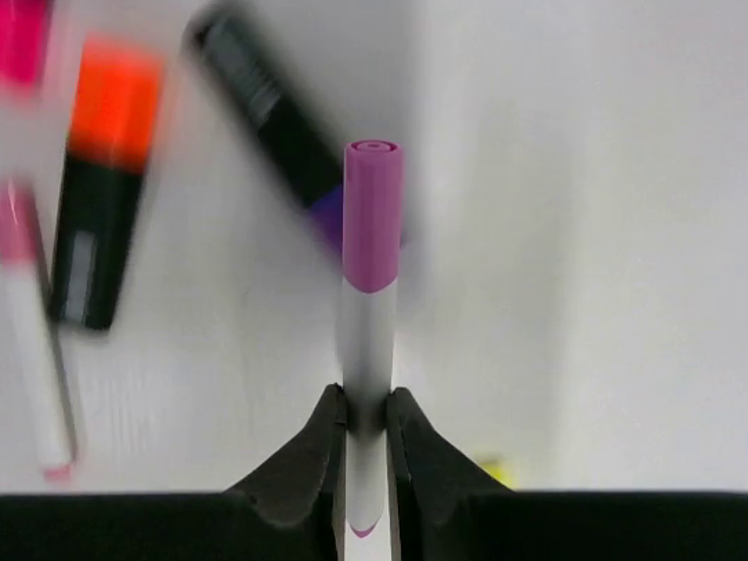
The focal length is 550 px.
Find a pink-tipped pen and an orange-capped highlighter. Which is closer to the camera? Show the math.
Pink-tipped pen: pixel (33, 333), depth ≈ 21.0 cm
Orange-capped highlighter: pixel (103, 195), depth ≈ 18.6 cm
Depths: 18.6 < 21.0
Closer: orange-capped highlighter
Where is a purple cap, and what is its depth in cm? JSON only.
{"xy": [371, 264], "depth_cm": 12.0}
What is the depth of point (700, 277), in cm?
21.7
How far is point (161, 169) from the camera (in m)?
0.197
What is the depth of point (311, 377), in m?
0.224
